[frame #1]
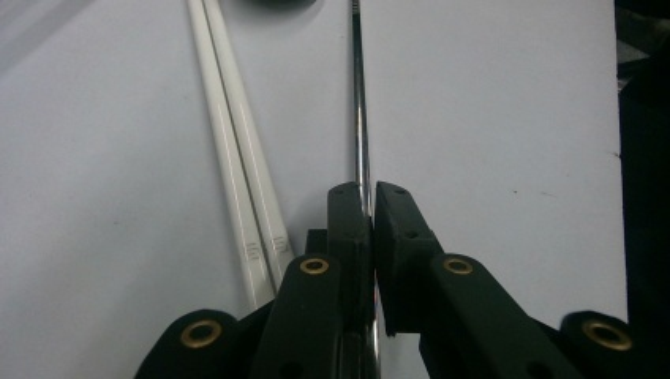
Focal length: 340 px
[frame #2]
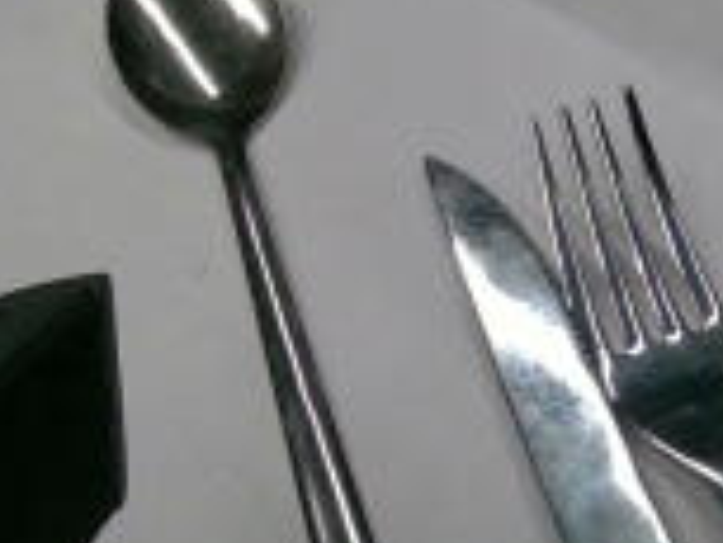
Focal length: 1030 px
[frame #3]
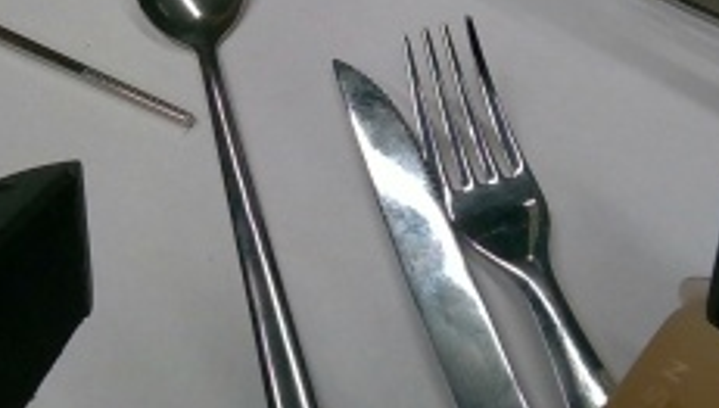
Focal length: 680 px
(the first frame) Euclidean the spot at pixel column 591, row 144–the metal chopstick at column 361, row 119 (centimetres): 10.1
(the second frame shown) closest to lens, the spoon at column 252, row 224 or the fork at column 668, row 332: fork
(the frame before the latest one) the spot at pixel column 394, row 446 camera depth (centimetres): 15.6
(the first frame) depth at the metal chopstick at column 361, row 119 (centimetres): 13.3
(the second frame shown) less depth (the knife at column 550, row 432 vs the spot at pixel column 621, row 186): knife at column 550, row 432
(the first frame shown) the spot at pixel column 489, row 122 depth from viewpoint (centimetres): 14.3
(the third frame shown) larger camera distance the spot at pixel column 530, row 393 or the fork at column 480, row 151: fork at column 480, row 151
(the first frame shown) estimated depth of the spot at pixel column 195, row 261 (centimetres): 10.2
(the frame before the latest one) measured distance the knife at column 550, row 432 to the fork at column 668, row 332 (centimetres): 2.6
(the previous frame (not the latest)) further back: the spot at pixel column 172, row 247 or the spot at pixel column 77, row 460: spot at pixel column 172, row 247
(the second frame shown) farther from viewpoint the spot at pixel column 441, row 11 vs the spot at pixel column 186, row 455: spot at pixel column 441, row 11
